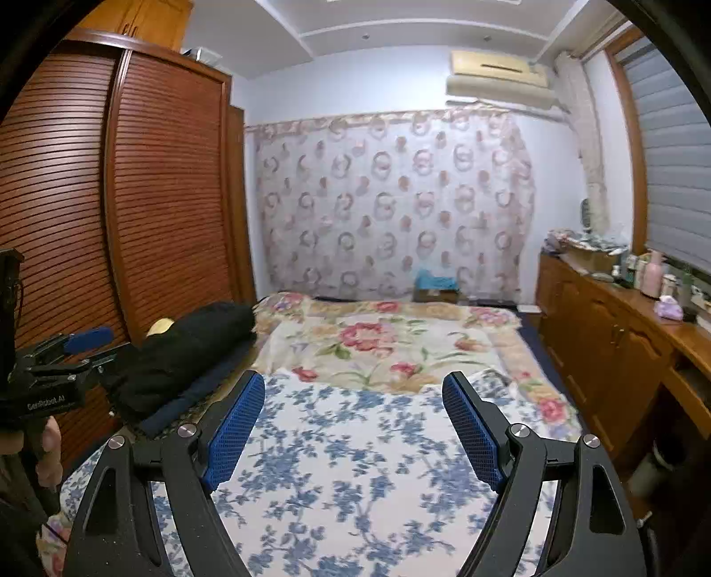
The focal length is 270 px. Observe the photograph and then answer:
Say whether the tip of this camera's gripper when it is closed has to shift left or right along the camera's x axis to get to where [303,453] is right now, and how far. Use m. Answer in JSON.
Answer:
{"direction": "left", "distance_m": 0.063}

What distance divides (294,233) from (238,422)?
198.1 centimetres

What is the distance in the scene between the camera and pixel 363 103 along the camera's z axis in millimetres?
1562

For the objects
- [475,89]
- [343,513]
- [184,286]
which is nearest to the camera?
[343,513]

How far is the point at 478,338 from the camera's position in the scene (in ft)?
3.415

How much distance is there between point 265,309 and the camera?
132.3 cm

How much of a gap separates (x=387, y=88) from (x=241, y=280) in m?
1.607

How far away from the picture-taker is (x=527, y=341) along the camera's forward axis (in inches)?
38.90

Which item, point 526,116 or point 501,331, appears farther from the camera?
point 526,116

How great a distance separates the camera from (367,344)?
1.051 meters

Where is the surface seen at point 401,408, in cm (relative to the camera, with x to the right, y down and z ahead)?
(6.5, 14.8, 36.5)

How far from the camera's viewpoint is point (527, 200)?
1.559 m

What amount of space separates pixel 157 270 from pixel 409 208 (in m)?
1.559

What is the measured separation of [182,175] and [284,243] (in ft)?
3.969

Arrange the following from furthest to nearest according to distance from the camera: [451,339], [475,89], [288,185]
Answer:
[288,185]
[475,89]
[451,339]

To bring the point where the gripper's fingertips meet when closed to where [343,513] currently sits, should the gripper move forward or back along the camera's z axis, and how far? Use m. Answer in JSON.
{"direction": "forward", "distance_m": 0.087}

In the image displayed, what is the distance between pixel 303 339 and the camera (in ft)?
3.612

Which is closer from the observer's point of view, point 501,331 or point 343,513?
point 343,513

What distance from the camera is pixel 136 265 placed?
2.095ft

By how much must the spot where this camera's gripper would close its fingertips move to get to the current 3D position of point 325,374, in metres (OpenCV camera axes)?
(-0.094, 0.193, 0.740)

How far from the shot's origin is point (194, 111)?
2.426 ft

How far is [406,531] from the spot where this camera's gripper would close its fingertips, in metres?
0.195

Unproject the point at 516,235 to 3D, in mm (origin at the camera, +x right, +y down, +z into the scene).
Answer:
(1129, -471, 1655)

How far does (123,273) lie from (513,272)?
84.24 inches

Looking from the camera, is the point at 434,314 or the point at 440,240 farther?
the point at 440,240

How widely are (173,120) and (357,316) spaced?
3.784 feet

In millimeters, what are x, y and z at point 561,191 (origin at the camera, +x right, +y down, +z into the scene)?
(1501, -808, 1467)
